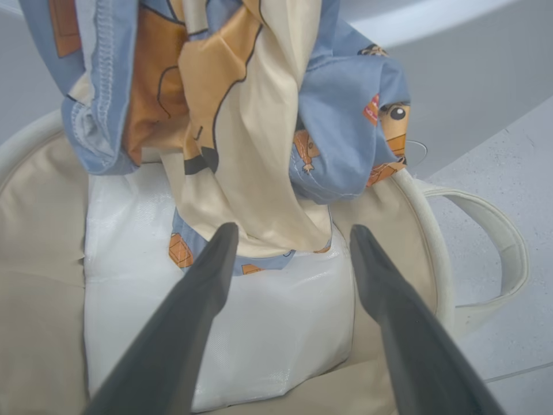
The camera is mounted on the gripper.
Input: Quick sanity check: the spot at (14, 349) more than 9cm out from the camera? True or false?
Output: True
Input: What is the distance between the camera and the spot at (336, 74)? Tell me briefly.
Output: Looks like 12.7cm.
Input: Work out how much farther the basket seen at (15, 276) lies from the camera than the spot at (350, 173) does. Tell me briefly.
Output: My estimate is 9.0cm.
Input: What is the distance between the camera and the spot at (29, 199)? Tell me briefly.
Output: The camera is 23.5cm from the spot at (29, 199).
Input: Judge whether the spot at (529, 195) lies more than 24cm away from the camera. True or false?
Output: True
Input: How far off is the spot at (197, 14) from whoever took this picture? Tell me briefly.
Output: Close to 12.3cm.
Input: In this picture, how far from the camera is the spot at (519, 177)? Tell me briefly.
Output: It's about 50.8cm away.
